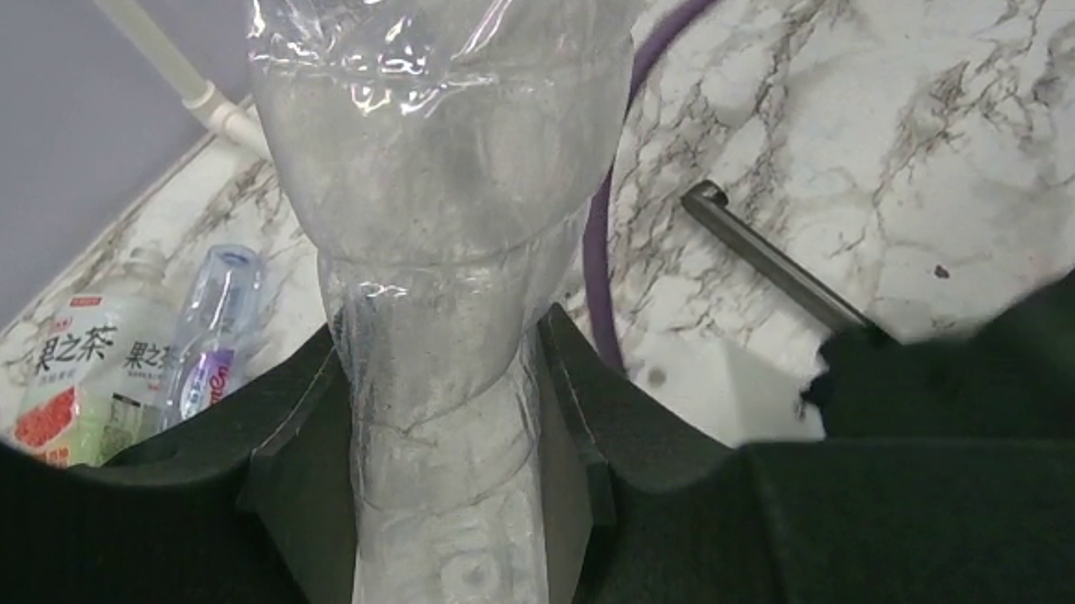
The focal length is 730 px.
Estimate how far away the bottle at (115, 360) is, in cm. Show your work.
True size ≈ 8.2 cm
Edge pixels: (45, 338), (160, 374)
Apparent size = √((160 - 45)² + (374 - 338)²) = 121 px
Distance from the camera = focal length × true size / apparent size = 730 × 8.2 / 121 = 49.5 cm
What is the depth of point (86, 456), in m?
0.471
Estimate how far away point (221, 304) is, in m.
0.552
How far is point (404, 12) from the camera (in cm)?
10.3
